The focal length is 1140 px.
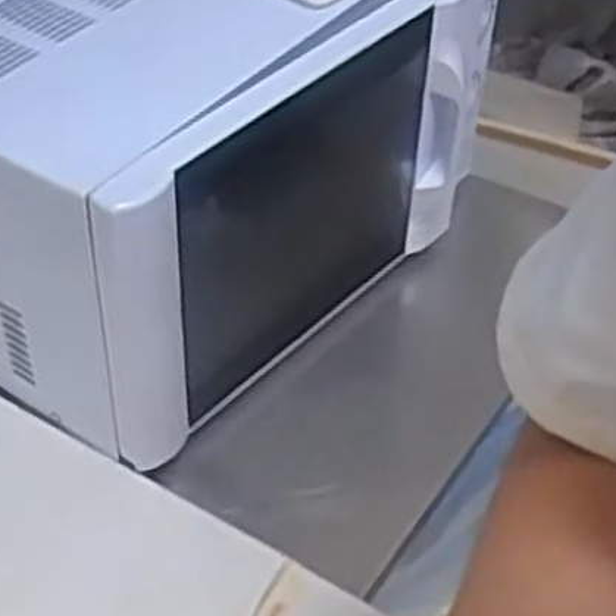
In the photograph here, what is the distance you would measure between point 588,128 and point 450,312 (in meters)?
0.969

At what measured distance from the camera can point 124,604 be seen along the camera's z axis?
2.400 ft

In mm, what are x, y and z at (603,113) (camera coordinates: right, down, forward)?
(474, -314, 1881)

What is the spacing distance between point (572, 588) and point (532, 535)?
0.023 m

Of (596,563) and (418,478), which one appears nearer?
(596,563)

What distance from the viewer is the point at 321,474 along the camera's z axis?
0.851m

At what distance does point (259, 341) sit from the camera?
0.877 m

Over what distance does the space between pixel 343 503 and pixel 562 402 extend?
18.64 inches

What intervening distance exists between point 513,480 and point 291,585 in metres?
0.392

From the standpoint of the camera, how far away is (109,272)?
71.3cm

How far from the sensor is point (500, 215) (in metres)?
1.062

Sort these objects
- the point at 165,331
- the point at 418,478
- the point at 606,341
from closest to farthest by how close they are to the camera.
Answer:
1. the point at 606,341
2. the point at 165,331
3. the point at 418,478

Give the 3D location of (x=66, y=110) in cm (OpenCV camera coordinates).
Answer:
(-17.2, -14.1, 79.7)

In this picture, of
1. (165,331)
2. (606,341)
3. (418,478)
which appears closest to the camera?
(606,341)

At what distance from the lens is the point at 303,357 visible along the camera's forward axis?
0.931m

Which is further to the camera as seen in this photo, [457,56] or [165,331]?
[457,56]

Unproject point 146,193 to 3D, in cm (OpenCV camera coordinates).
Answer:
(-9.7, -6.9, 67.2)

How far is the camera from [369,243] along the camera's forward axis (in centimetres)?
95.6

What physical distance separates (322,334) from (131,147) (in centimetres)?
23.2

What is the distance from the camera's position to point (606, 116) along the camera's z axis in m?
1.885

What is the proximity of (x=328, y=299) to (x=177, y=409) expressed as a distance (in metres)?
0.181

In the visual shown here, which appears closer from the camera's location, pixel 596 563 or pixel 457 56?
pixel 596 563

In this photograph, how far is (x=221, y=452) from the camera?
851mm
